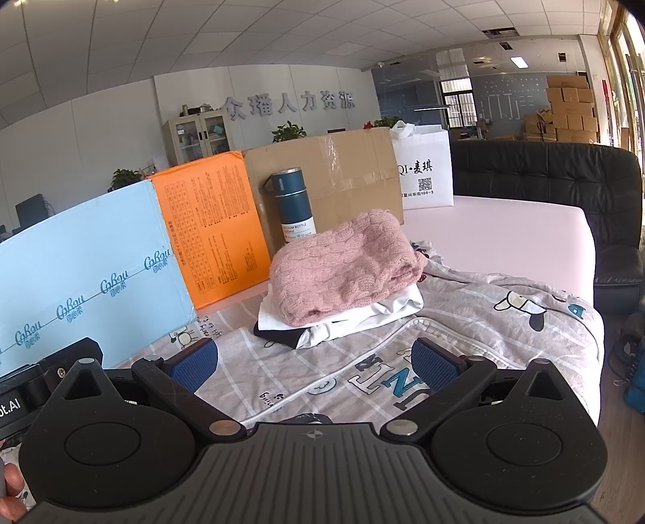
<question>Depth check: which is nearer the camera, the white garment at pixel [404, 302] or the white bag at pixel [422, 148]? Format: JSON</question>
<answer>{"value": "white garment"}</answer>
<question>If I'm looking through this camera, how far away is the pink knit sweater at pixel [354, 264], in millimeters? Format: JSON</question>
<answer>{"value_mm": 406}</answer>
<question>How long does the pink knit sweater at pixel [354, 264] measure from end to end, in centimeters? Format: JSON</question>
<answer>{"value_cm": 19.3}</answer>
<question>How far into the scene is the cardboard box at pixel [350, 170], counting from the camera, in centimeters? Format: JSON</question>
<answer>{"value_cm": 70.4}</answer>
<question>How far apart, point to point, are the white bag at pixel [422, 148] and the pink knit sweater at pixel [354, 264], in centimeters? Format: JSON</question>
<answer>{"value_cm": 59.9}</answer>
